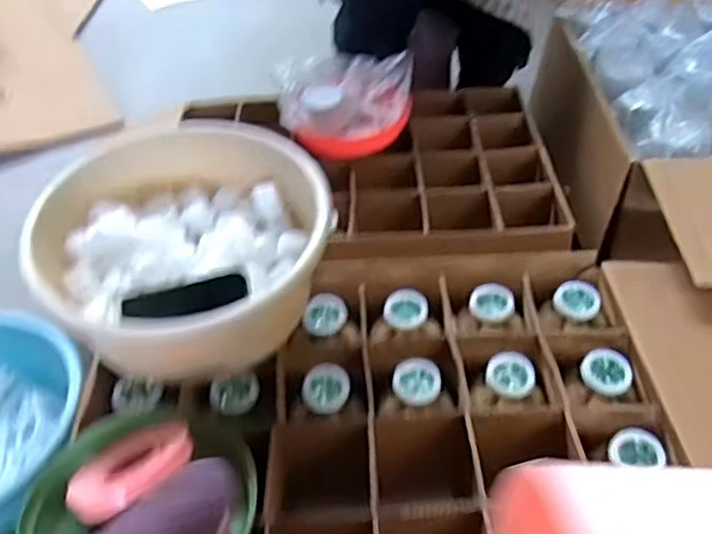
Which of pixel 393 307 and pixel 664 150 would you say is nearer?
pixel 393 307

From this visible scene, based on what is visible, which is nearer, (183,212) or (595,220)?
(183,212)

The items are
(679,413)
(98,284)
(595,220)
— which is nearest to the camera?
(679,413)

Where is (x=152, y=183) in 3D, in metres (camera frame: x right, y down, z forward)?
(-0.275, -0.113, 0.908)

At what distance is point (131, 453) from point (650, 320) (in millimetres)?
610

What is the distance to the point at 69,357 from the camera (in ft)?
3.084

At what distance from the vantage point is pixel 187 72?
2.294 m

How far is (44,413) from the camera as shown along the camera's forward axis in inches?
38.40

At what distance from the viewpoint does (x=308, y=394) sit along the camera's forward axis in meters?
0.810

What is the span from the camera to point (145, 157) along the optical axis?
0.893 metres

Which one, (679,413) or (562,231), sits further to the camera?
(562,231)

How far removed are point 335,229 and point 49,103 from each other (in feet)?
3.223

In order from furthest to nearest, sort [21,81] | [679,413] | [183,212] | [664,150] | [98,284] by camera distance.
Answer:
[21,81]
[664,150]
[183,212]
[98,284]
[679,413]

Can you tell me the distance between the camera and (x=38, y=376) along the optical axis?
3.325 ft

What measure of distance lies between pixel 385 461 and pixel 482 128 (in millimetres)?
662

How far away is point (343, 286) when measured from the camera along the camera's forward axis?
95.0cm

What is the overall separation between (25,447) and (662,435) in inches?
32.63

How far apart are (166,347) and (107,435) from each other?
115 millimetres

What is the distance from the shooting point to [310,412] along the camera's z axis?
2.695ft

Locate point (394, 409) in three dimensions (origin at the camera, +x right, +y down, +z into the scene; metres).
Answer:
(0.047, 0.173, 0.817)

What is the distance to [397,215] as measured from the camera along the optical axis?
3.412 feet

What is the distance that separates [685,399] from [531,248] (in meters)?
0.282

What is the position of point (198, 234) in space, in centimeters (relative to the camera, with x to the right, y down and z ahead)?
(-21.0, -4.3, 89.7)
